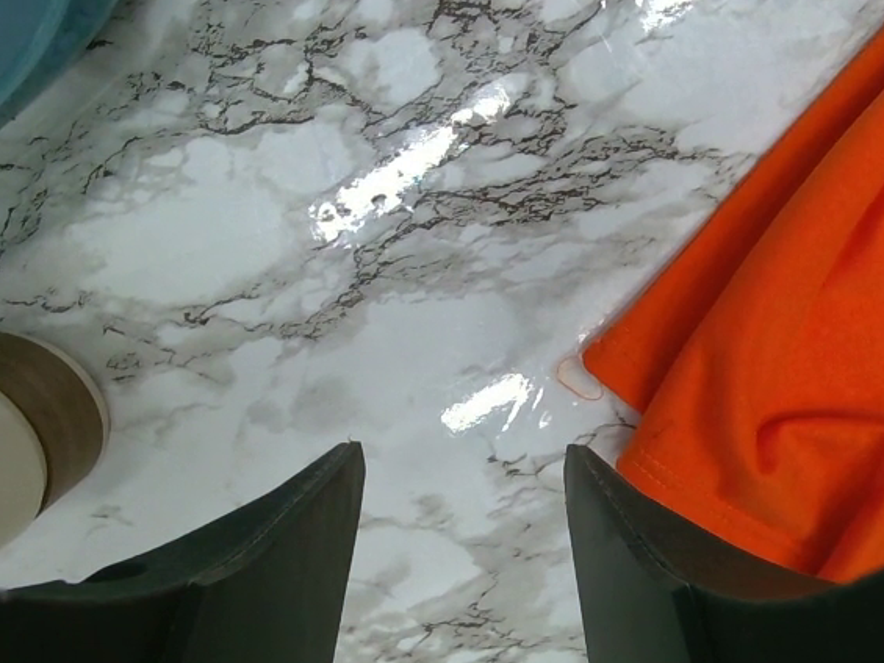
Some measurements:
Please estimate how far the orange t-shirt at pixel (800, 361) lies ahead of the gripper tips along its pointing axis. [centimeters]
~6.9 cm
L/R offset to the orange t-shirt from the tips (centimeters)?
right 12.2 cm
